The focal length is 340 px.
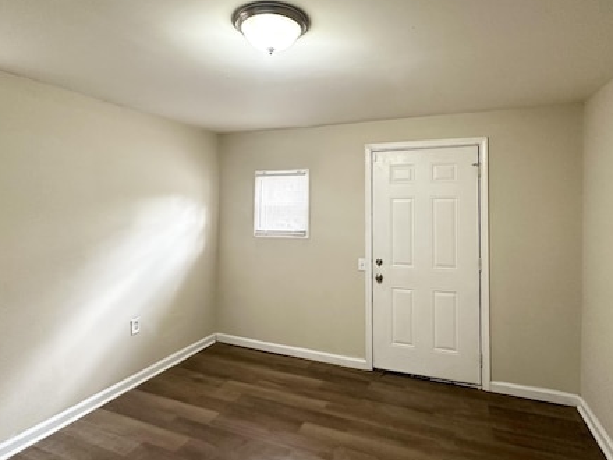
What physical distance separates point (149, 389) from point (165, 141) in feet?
7.14

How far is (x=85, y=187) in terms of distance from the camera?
2.56 metres

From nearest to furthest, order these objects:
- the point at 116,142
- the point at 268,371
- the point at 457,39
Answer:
the point at 457,39
the point at 116,142
the point at 268,371

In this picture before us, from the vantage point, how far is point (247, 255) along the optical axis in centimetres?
383

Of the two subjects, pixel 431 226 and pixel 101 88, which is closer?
pixel 101 88

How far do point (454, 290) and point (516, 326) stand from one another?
1.70 feet

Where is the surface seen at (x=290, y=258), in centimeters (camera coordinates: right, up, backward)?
(-17, -27, -362)

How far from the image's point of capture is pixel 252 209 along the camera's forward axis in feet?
12.4

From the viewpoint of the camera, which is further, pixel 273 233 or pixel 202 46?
pixel 273 233

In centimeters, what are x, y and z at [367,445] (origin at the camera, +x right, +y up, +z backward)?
(39, -137, -233)

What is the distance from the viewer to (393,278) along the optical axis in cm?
321

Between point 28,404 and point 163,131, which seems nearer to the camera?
point 28,404

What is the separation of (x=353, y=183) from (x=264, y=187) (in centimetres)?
101

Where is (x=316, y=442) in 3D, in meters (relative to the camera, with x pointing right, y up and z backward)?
(0.07, -1.36, -2.36)

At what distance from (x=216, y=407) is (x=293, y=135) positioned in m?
2.52

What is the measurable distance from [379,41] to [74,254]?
2.49m

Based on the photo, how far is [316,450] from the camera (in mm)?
2281

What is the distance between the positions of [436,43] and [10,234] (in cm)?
273

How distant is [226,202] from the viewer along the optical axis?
12.8 ft

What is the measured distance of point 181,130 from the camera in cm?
336

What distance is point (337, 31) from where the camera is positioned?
5.00 feet

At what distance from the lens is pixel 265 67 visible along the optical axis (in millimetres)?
1957

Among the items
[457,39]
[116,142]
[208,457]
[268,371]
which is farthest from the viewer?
[268,371]
